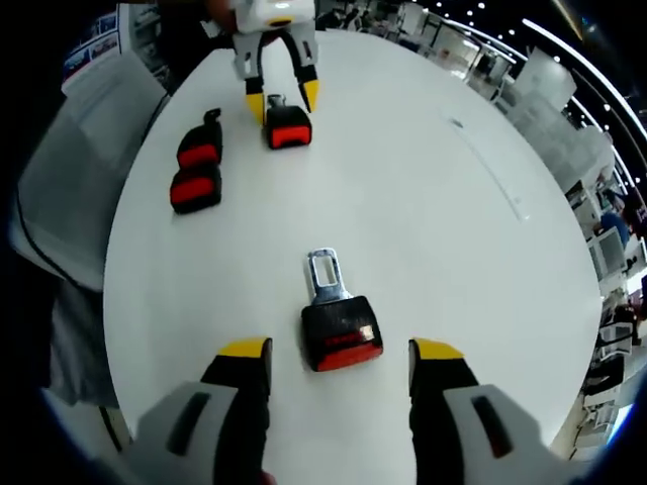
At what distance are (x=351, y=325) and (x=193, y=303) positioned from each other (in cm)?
12.2

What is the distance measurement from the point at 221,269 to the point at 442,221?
0.22 m

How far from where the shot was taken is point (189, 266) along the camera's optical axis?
15.3 cm

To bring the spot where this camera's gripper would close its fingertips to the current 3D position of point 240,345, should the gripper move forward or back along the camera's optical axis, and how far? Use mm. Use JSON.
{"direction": "back", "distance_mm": 38}

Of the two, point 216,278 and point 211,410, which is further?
point 216,278

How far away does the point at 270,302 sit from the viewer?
0.501 feet

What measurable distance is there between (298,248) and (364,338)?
3.54 inches

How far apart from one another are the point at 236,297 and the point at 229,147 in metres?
0.18

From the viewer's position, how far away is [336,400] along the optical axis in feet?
0.42

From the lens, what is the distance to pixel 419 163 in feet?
0.82

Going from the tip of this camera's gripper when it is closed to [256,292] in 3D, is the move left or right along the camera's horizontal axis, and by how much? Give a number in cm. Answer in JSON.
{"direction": "left", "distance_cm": 6.0}

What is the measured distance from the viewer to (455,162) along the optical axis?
0.27 metres

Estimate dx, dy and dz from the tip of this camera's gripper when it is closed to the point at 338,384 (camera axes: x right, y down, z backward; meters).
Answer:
(0.002, 0.038, -0.007)

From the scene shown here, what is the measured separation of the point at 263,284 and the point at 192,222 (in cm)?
9.4

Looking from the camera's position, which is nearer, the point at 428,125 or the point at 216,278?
the point at 216,278

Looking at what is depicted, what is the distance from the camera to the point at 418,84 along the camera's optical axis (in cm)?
44.6

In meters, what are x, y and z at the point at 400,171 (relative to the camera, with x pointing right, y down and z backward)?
(0.086, -0.092, -0.236)

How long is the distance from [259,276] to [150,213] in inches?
5.86

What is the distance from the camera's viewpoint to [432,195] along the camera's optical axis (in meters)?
0.23

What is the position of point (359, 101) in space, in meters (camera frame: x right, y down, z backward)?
(0.052, -0.256, -0.309)

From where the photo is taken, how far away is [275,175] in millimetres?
205

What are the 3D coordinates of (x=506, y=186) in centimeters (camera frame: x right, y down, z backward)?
(33.3, -11.5, -28.7)

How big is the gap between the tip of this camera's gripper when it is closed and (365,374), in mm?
42

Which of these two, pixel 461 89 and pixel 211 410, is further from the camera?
pixel 461 89

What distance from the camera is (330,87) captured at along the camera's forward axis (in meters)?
0.33

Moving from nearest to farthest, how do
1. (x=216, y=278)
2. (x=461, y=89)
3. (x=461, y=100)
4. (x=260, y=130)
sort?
(x=216, y=278) < (x=260, y=130) < (x=461, y=100) < (x=461, y=89)

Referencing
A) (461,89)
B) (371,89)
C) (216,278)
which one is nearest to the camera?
(216,278)
